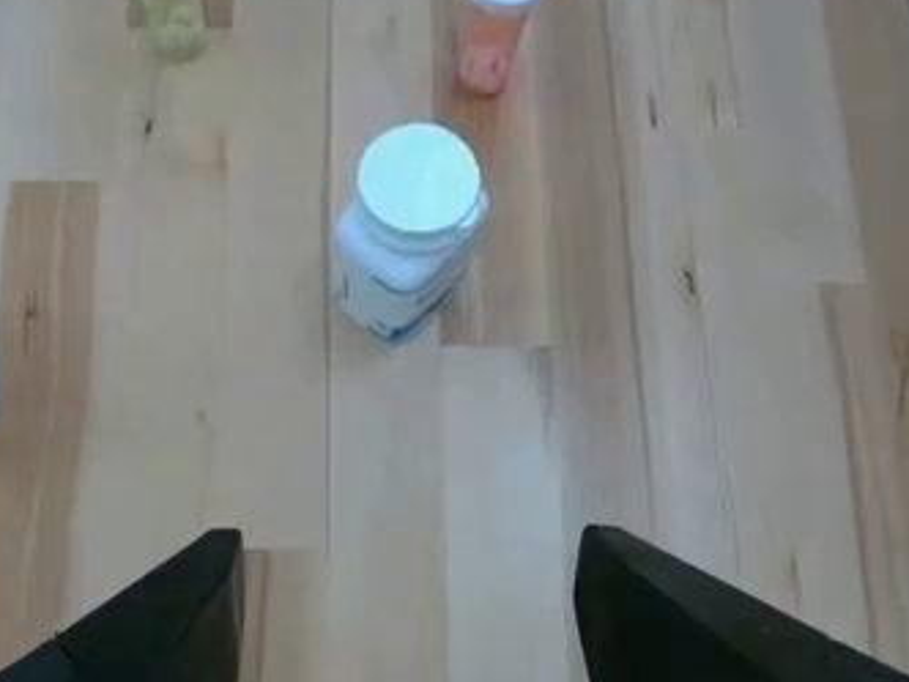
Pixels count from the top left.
Prompt: After a vertical flip (top swapped with bottom), which half of the image would the small pale bottle at pixel (165, 12) be in, right or left?
Response: left

Prompt: If I nudge the small pale bottle at pixel (165, 12) horizontally to increase its separation from the gripper, does it move right or left?
Response: left

